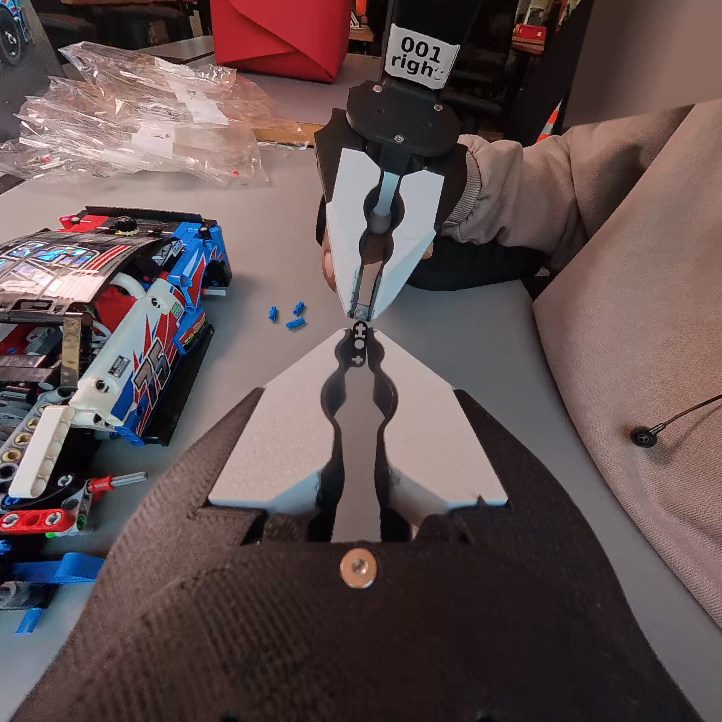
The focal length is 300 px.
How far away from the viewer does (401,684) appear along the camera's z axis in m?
0.04

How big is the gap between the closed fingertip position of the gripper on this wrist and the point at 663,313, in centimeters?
18.7

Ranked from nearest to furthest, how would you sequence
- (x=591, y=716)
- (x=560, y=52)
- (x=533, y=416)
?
(x=591, y=716)
(x=533, y=416)
(x=560, y=52)

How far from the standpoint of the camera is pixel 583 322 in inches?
8.90

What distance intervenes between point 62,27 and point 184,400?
0.94m

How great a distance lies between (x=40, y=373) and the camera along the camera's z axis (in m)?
0.14

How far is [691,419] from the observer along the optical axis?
160 mm

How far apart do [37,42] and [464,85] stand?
1.25 meters

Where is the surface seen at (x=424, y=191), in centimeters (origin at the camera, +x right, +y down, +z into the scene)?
(3.8, -10.0, 17.8)

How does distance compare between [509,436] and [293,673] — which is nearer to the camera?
[293,673]

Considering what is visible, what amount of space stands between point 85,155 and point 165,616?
54.6 cm

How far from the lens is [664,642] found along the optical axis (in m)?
0.14

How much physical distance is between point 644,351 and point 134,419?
0.30m

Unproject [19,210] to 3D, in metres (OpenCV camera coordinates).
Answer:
(-0.365, -0.160, 0.323)

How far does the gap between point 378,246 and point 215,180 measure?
0.986 ft

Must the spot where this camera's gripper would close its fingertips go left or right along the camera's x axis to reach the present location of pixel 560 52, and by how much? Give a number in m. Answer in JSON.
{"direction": "right", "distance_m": 0.582}

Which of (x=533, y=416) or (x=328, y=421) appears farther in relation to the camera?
(x=533, y=416)

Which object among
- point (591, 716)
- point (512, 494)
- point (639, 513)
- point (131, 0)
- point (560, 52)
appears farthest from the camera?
point (131, 0)

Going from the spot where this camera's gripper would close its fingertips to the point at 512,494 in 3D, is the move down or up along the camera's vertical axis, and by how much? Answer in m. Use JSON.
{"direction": "down", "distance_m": 0.044}

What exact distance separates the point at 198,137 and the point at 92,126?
0.11 m

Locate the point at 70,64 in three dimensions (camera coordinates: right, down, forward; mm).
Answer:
(-451, -460, 470)

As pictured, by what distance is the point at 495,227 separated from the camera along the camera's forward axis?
0.30m

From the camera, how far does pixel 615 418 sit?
0.618ft

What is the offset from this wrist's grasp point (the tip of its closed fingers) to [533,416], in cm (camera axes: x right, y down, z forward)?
(12.2, 5.3, 6.1)

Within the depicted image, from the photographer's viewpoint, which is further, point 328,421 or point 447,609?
point 328,421

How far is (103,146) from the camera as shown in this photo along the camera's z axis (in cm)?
37.1

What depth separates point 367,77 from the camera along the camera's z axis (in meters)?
0.90
